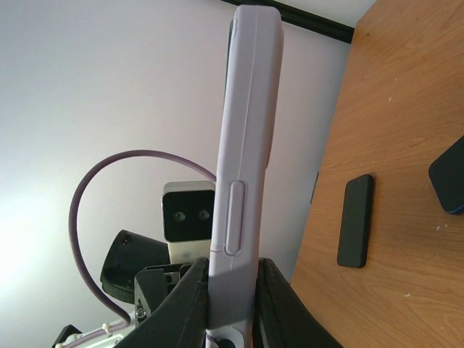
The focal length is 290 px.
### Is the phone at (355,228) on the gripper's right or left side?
right

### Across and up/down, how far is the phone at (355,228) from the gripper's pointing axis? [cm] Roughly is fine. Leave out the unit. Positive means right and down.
19, 21

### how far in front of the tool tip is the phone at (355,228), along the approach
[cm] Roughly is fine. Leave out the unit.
28

